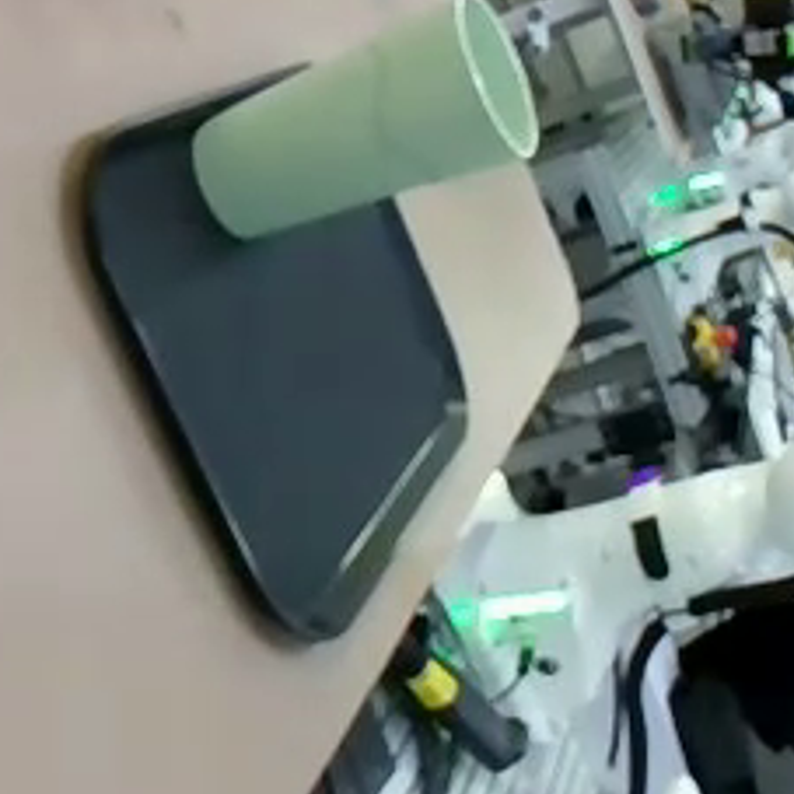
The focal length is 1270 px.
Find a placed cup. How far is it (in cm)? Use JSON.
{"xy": [424, 106], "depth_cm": 56.7}
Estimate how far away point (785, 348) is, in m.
2.791
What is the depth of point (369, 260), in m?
0.792
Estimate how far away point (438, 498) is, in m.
0.780
